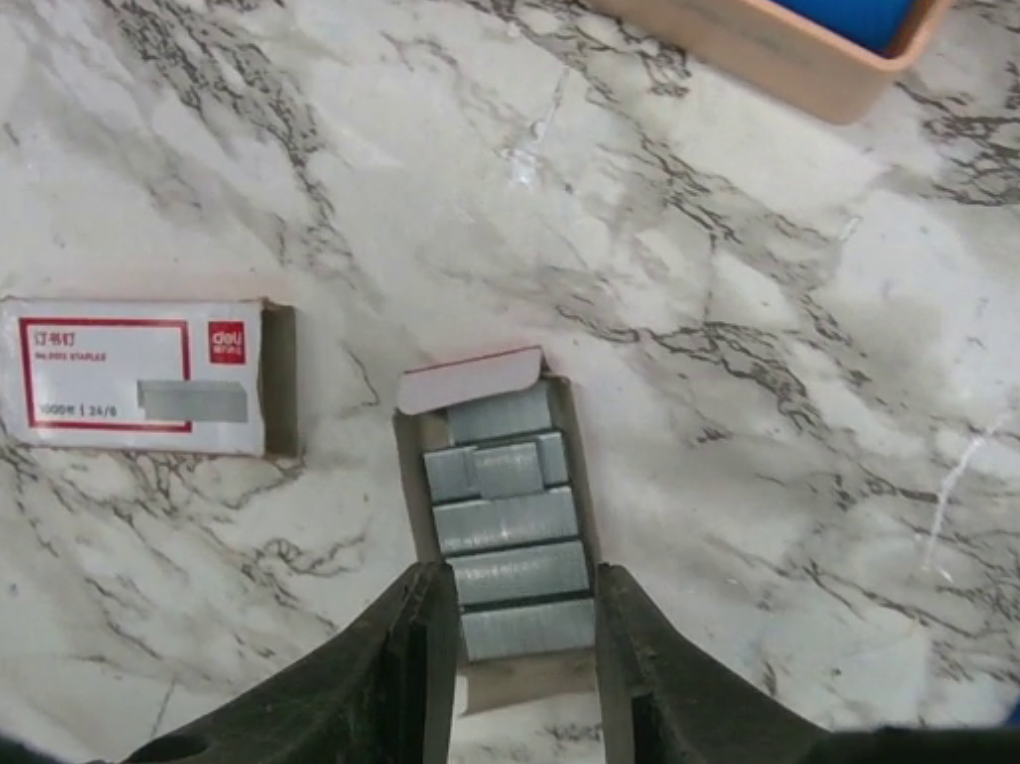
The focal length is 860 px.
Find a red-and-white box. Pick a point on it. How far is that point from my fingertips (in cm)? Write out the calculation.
Where the fingertips would meet: pixel (522, 580), depth ≈ 14.9 cm
Red-and-white box: pixel (141, 376), depth ≈ 20.6 cm
Forward = object depth - fingertip depth = 20.6 - 14.9 = 5.7 cm
Right of the fingertips ≈ -9.4 cm
Down from the fingertips ≈ -4.2 cm
Total distance = √(forward² + right² + down²) = √(5.7² + (-9.4)² + (-4.2)²) = 11.8 cm
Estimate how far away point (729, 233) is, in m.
0.200
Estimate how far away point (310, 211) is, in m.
0.211
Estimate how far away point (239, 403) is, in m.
0.204
